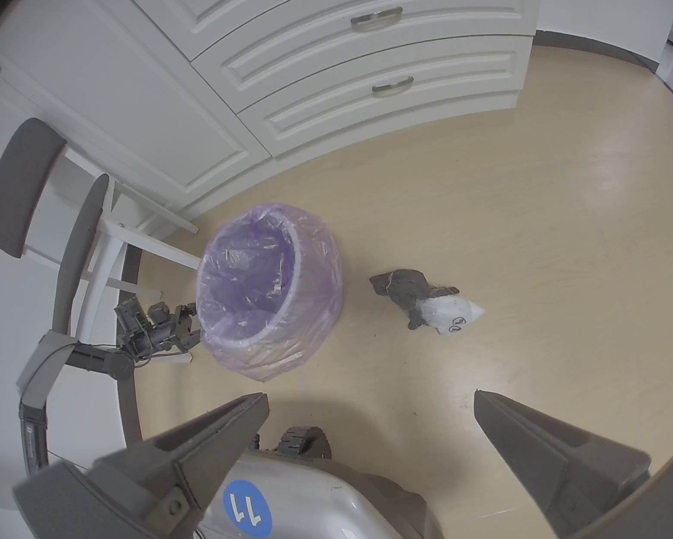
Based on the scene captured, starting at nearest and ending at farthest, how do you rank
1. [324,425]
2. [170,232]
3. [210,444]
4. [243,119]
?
[210,444] → [324,425] → [243,119] → [170,232]

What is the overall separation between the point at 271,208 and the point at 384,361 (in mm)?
371

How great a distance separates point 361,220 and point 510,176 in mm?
412

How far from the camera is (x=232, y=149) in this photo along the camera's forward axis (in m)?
0.62

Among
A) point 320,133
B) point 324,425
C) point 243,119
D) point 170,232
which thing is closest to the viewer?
point 324,425

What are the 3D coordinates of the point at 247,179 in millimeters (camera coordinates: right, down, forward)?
(-319, -318, 752)

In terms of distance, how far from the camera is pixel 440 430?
0.36 m

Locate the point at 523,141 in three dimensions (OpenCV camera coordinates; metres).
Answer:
(0.522, -0.384, 0.465)

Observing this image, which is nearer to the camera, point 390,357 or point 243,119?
point 390,357

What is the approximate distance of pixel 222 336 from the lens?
32.3cm

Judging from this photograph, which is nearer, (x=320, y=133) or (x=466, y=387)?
(x=466, y=387)

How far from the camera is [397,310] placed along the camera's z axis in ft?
1.55

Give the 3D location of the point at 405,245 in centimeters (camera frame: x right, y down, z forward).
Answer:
(16.0, -5.8, 51.0)

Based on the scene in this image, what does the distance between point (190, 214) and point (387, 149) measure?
2.648 ft

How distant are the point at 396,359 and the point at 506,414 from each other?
0.42 m

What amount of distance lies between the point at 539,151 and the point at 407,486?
3.026 ft

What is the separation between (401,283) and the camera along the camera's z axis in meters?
0.38

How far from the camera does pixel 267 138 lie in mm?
604

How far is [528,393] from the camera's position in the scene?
0.31 meters

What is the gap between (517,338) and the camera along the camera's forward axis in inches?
13.98

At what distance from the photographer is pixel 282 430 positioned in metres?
0.48

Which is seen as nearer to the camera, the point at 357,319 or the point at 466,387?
the point at 466,387

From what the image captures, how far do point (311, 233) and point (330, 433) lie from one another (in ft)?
1.45
